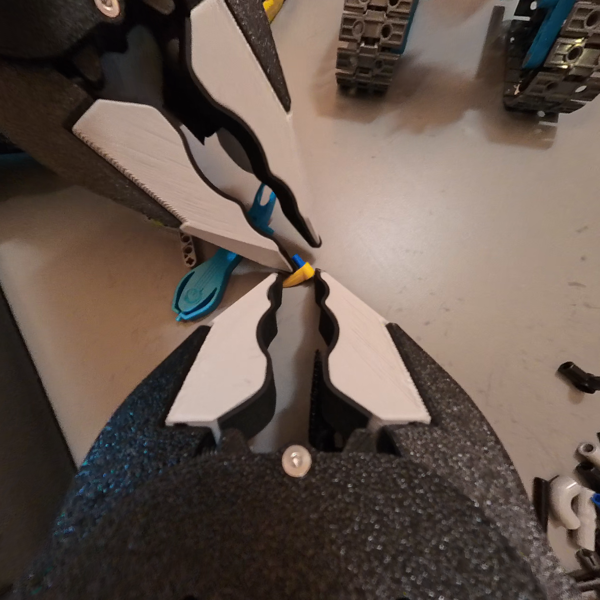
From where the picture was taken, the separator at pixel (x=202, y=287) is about 14.9 centimetres away.
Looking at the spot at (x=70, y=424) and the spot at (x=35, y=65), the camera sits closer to the spot at (x=35, y=65).
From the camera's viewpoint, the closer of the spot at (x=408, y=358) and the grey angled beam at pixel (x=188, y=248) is the spot at (x=408, y=358).
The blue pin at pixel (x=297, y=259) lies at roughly 15.1 centimetres from the camera.
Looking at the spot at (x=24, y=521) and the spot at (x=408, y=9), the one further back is the spot at (x=408, y=9).
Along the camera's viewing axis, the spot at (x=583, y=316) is 14.2 centimetres out.
